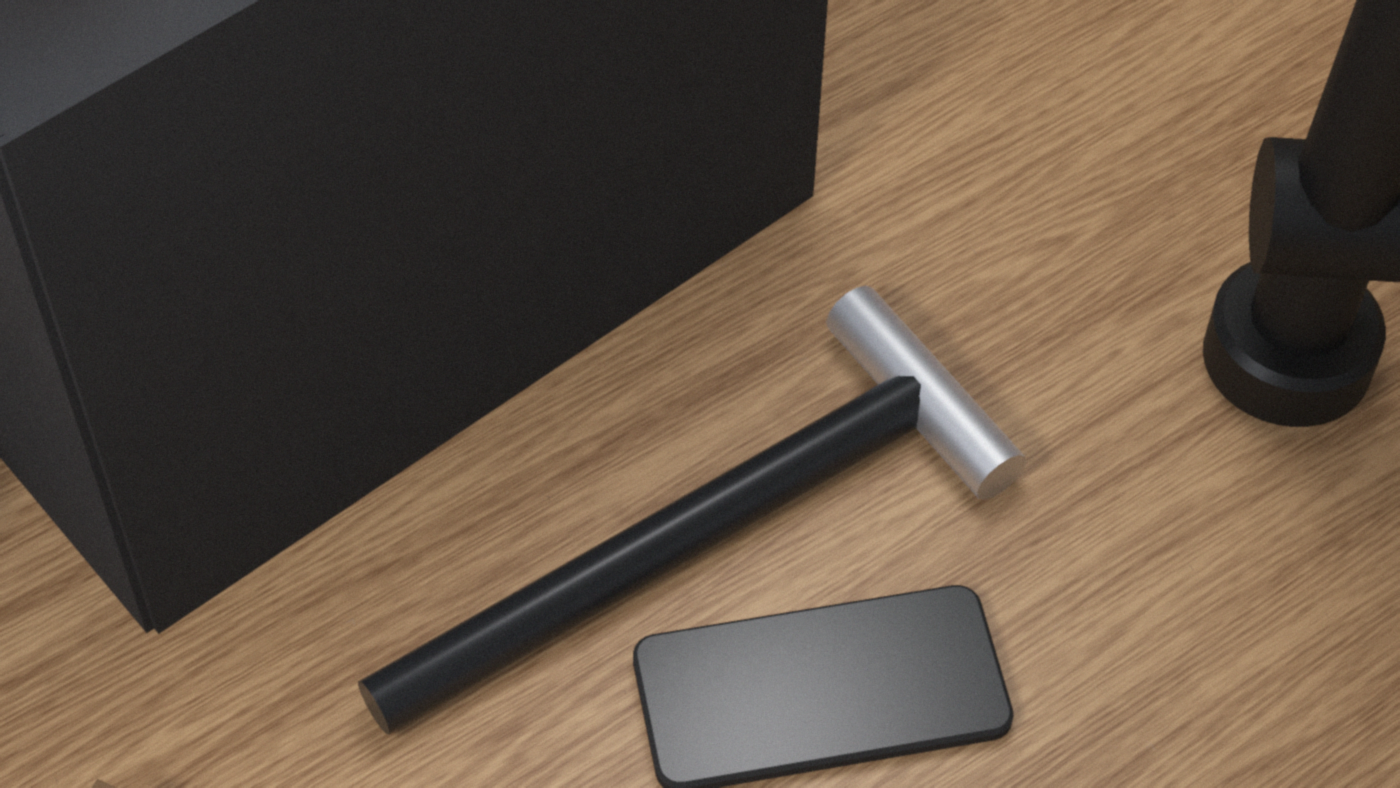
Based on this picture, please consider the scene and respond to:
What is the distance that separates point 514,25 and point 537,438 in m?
0.23

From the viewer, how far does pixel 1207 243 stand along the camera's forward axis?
1201 millimetres

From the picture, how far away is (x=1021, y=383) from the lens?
1.15m

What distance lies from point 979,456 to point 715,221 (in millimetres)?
167

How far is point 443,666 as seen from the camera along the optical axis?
1.04m

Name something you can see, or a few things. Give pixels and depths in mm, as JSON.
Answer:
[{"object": "hammer", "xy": [717, 510], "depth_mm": 1085}]

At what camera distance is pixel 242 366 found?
990 millimetres

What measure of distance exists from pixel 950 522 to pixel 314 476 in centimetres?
27.2

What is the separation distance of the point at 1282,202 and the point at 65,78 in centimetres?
49.0

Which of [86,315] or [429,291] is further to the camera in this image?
[429,291]

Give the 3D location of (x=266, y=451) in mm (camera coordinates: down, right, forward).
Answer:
(23, -175, 1040)

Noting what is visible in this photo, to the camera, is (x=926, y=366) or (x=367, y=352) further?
(x=926, y=366)

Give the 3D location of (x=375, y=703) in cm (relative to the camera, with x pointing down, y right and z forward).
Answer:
(12.4, -13.0, 103.4)

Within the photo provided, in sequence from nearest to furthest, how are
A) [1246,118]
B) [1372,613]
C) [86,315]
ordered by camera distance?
[86,315] < [1372,613] < [1246,118]

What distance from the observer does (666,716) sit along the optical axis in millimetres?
1047

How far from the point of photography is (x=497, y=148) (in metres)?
1.01

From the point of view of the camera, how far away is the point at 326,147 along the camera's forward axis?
3.068ft

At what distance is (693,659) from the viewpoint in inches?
41.82
